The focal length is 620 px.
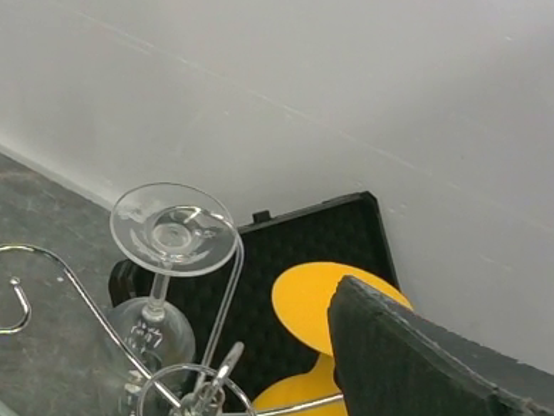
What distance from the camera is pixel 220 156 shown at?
0.773 m

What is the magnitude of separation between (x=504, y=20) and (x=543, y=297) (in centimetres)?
30.7

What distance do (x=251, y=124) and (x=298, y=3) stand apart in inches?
5.88

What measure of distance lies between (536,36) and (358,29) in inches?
6.26

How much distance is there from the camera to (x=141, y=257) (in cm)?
30.5

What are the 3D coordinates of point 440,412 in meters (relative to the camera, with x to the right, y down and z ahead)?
(0.023, 0.030, 0.095)

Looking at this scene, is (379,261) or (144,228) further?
(379,261)

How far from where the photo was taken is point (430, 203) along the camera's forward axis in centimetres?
71.7

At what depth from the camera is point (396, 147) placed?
698mm

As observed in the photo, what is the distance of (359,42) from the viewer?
25.78 inches

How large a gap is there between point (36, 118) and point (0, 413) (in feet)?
1.472

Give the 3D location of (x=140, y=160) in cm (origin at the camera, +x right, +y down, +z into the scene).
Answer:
(-18.5, -6.4, 81.3)

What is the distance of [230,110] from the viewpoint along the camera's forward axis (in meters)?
0.737

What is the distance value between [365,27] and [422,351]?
587 millimetres

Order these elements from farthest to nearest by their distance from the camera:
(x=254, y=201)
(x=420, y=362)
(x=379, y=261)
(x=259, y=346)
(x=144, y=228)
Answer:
(x=254, y=201)
(x=379, y=261)
(x=259, y=346)
(x=144, y=228)
(x=420, y=362)

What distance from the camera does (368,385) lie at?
12.5cm

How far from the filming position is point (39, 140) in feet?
2.804

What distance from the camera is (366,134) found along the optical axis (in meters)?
0.701

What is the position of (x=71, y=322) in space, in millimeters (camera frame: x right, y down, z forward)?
(-232, 130, 667)

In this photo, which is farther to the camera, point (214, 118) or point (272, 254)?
point (214, 118)

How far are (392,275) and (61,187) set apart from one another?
1.495ft

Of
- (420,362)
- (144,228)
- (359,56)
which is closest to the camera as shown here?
(420,362)

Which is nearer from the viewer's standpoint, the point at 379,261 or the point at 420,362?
the point at 420,362
